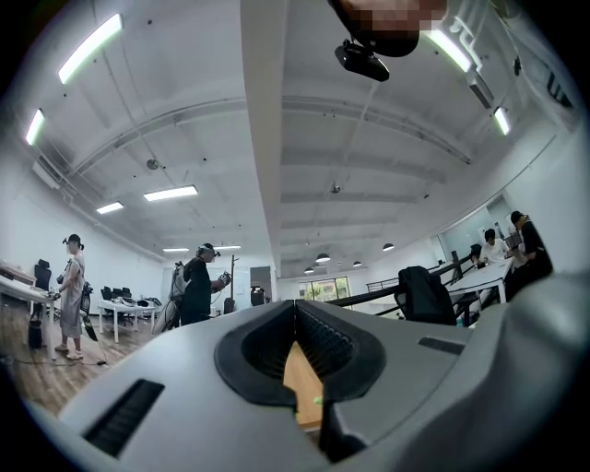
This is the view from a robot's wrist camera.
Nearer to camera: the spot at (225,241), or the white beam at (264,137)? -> white beam at (264,137)
